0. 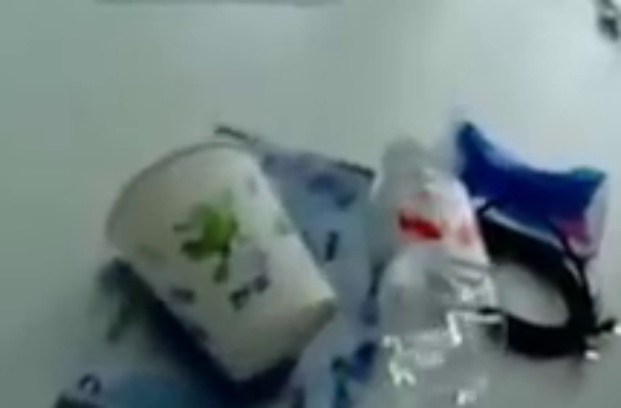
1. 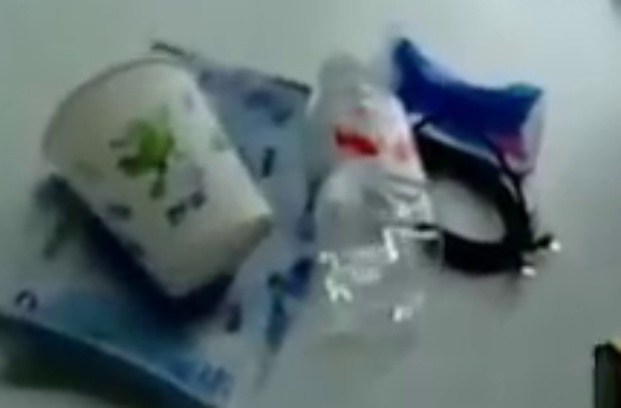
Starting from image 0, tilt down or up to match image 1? down
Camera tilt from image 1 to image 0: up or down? up
